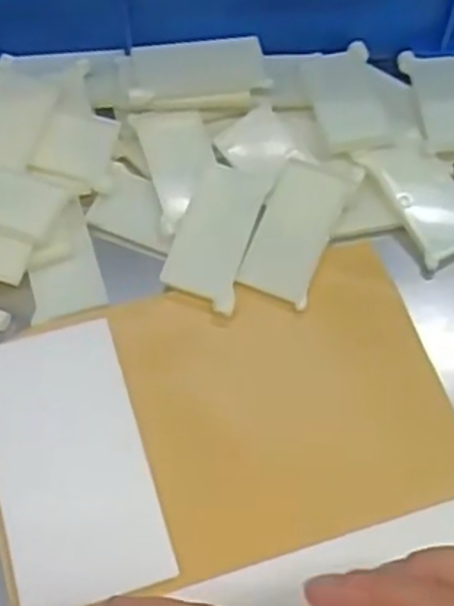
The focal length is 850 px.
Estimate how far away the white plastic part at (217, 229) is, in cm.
43.8
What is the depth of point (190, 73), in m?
0.469
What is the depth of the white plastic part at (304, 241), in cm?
43.7
